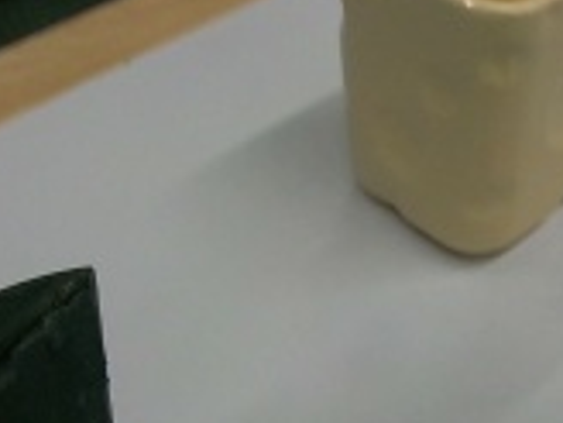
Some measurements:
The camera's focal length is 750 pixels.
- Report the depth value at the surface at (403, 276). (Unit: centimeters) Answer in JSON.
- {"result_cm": 28.7}
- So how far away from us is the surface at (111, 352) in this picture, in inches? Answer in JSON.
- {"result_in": 11.0}
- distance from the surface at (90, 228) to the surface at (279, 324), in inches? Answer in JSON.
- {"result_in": 3.9}
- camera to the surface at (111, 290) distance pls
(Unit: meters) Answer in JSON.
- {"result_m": 0.301}
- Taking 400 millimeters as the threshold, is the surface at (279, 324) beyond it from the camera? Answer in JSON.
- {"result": false}
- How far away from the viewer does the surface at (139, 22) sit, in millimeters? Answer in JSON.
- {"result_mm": 484}
